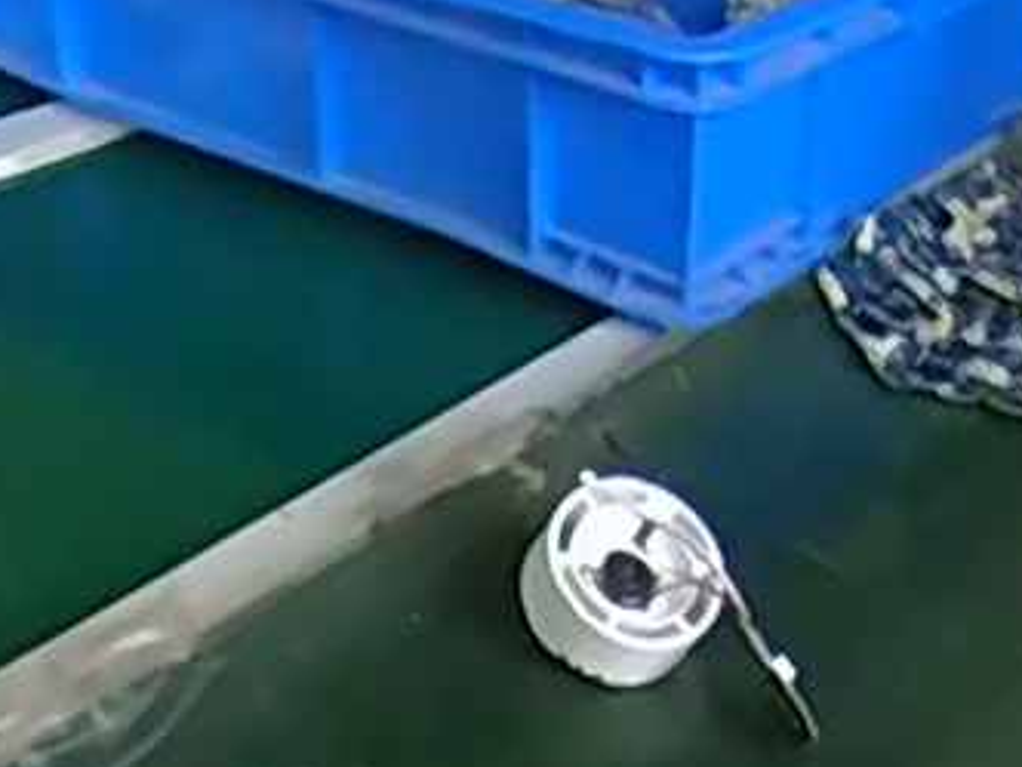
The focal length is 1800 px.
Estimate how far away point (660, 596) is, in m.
0.489
